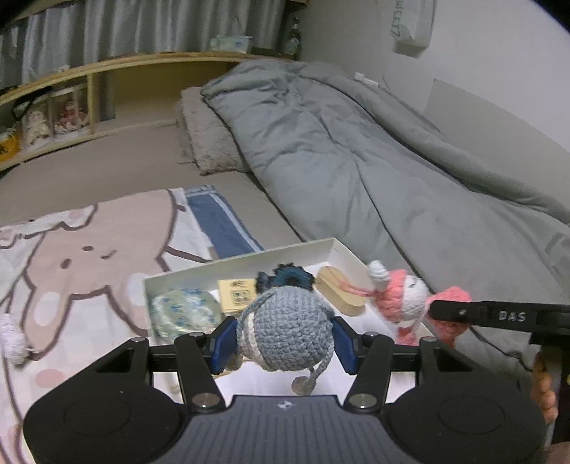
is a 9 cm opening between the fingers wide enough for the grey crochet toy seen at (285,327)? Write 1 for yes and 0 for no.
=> 1
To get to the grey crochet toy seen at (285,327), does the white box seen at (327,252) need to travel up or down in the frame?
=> Down.
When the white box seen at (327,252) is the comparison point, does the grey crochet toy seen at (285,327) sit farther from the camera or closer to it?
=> Closer.
